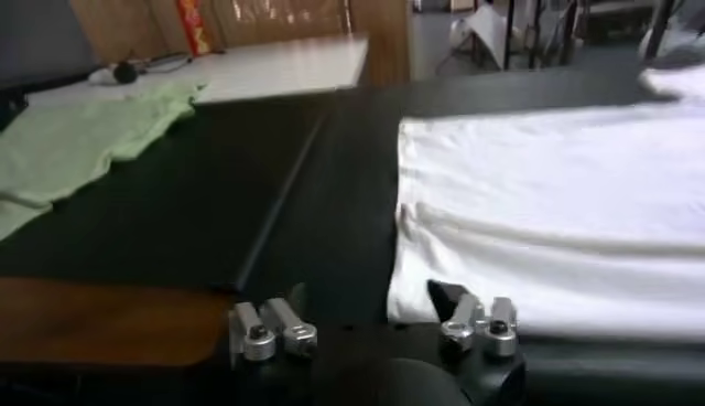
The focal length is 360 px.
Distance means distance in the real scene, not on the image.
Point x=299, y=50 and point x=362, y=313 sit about 99.7 centimeters from each other.
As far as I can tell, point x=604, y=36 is 338.5 centimeters from the camera.
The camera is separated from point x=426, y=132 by 50.3 centimeters.
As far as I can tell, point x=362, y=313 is 27.7 centimeters from the camera.
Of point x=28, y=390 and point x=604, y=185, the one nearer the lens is point x=28, y=390.
